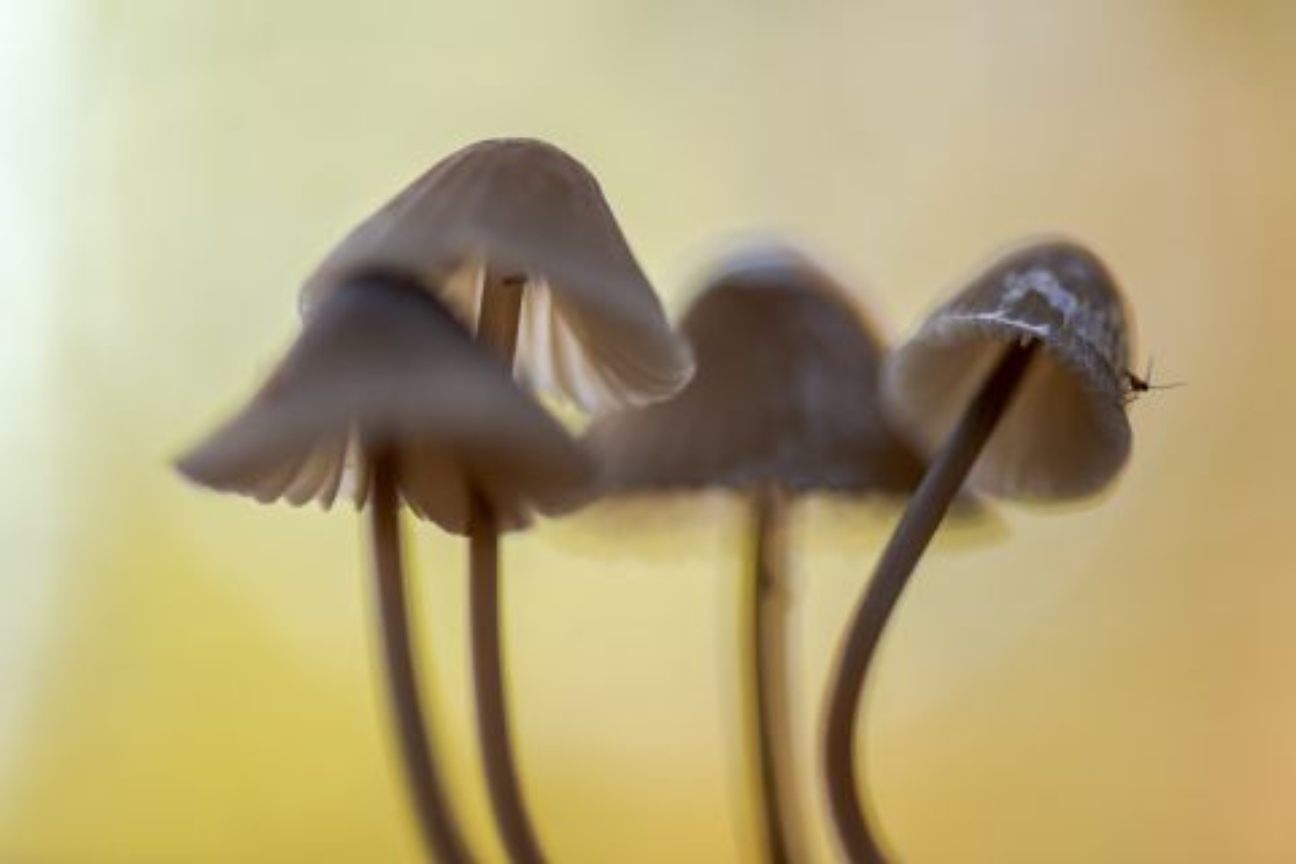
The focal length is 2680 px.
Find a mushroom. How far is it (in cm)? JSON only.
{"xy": [527, 265], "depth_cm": 13.1}
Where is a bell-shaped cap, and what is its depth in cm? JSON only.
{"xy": [400, 411], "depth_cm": 12.4}
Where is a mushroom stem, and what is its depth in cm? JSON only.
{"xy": [500, 314], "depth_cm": 14.2}
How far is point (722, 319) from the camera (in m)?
0.17
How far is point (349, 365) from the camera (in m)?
0.12
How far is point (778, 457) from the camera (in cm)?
17.3
